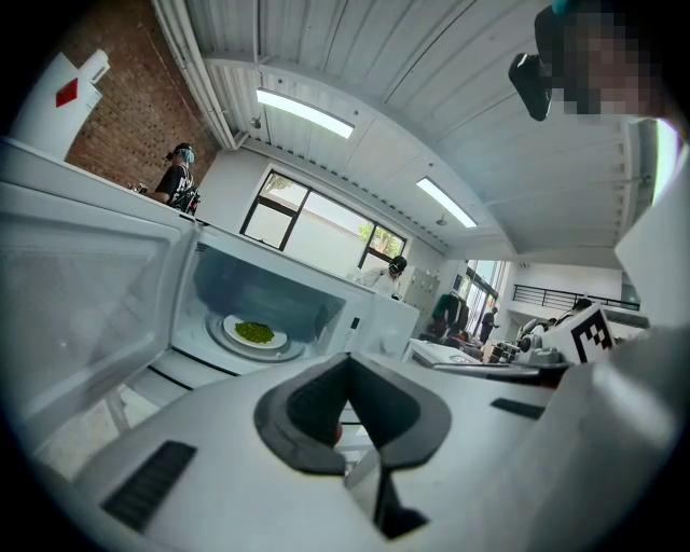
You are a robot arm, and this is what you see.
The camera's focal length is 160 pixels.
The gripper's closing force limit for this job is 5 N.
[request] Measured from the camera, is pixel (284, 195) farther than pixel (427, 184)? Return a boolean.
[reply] true
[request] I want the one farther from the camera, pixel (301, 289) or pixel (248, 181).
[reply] pixel (248, 181)
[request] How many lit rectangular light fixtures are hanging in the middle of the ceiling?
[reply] There are two lit fixtures there.
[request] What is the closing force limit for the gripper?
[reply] The closing force limit is 5 N.
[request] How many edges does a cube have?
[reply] Twelve edges
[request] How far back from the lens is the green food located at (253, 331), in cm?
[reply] 33 cm
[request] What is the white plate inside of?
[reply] An open microwave
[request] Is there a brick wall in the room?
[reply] Yes, there is a brick wall on the left side.
